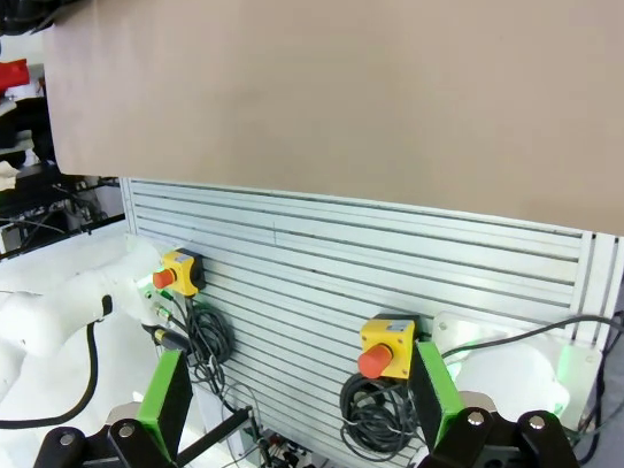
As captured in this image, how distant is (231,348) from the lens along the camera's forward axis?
89.2 centimetres

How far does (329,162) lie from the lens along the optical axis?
17.21 inches

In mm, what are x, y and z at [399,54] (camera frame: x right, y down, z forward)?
(81, -164, 353)

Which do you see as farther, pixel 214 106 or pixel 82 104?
pixel 82 104

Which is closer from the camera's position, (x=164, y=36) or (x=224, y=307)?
(x=164, y=36)

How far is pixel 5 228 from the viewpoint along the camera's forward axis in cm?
269.1

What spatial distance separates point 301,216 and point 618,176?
1.559ft

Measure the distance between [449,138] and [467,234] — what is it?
0.629 ft

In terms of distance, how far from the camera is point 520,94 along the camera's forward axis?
0.992 feet

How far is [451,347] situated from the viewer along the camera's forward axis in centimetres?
54.8

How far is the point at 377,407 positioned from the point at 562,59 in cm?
58.1

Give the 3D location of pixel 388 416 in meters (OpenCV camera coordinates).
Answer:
(0.131, 0.303, 0.642)

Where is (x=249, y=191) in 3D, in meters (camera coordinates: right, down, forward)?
(-0.108, -0.074, 0.718)

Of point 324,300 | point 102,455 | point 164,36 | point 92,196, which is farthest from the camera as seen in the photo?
point 92,196

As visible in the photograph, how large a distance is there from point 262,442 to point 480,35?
0.864m

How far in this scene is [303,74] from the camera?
1.377 ft

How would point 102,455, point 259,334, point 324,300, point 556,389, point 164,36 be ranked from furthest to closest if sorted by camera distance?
point 259,334 > point 324,300 > point 164,36 > point 556,389 > point 102,455

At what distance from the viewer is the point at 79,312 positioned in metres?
0.774

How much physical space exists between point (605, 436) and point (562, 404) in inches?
43.76

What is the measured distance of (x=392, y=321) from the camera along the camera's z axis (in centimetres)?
58.0

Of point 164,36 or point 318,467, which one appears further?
point 318,467

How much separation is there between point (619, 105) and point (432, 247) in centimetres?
32.3

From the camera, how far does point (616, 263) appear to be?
1.299ft
